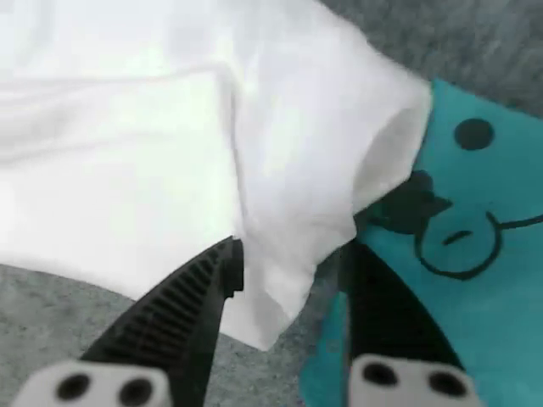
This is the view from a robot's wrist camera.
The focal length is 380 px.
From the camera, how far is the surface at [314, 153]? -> Roughly 12.3 cm.
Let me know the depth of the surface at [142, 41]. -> Roughly 12.2 cm.
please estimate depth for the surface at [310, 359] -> Roughly 17.5 cm.
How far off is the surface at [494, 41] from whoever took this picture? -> Roughly 11.8 cm.
